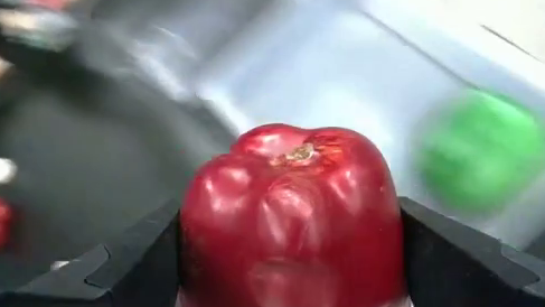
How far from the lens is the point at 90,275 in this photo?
0.201 feet

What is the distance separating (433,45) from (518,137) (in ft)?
0.38

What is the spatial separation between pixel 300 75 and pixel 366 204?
312 mm

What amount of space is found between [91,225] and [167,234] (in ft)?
1.26

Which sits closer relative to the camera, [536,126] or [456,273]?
[456,273]

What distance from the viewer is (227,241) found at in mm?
80

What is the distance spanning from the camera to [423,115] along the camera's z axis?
12.85 inches

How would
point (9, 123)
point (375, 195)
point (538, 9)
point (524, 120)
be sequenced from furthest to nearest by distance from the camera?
point (9, 123)
point (538, 9)
point (524, 120)
point (375, 195)

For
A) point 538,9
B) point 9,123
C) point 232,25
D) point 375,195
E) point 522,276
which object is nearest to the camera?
point 522,276

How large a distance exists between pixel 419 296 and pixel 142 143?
0.39m

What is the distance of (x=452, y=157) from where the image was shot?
0.25 meters

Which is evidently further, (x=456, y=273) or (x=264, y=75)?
(x=264, y=75)

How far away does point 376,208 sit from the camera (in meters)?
0.08

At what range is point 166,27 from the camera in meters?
0.46

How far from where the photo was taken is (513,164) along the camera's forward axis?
0.23 m

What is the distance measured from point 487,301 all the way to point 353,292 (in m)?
0.03

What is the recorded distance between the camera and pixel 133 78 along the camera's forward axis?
45.8 centimetres

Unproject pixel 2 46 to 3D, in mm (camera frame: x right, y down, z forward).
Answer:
(-380, -150, 500)

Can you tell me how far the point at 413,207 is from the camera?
0.323 ft

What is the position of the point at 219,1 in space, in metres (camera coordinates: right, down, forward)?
(-0.065, -0.186, 0.446)

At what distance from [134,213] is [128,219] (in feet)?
0.03

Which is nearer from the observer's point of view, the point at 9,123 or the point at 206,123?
the point at 206,123

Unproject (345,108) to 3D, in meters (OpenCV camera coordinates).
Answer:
(0.070, -0.043, 0.353)
